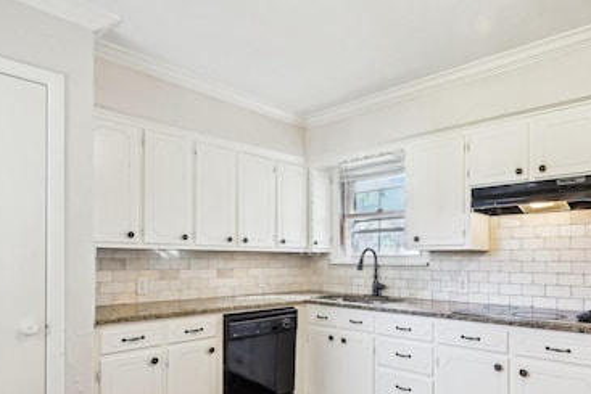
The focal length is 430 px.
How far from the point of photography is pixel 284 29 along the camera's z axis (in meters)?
2.67

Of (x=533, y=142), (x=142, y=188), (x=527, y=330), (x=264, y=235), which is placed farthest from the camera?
(x=264, y=235)

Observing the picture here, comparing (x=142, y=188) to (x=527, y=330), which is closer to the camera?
(x=527, y=330)

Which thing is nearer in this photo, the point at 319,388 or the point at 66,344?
the point at 66,344

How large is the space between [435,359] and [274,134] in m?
2.39

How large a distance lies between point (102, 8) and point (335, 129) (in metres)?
1.96

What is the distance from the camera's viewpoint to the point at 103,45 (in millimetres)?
3043

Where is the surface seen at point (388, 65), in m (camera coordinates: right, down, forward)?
(0.66, -0.89, 3.02)

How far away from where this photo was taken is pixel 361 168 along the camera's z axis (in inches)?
156

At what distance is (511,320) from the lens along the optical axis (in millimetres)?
2196

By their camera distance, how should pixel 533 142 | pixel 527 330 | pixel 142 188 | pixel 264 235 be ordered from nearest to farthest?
1. pixel 527 330
2. pixel 533 142
3. pixel 142 188
4. pixel 264 235

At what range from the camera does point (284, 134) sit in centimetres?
409

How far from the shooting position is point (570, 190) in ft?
7.62

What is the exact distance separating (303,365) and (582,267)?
7.29 feet

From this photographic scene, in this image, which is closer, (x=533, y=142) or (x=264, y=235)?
(x=533, y=142)

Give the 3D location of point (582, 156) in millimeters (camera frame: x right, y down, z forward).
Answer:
(1658, -236, 2299)

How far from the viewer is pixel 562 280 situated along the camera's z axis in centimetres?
254

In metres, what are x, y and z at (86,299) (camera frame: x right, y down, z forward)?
(-1.08, 0.57, 2.43)

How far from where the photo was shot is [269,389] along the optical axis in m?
3.14

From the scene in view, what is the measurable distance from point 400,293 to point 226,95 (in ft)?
7.02

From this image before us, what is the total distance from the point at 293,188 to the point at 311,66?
1.21 m

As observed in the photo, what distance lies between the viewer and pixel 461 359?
2424 millimetres

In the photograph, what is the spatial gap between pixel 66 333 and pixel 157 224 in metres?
0.93
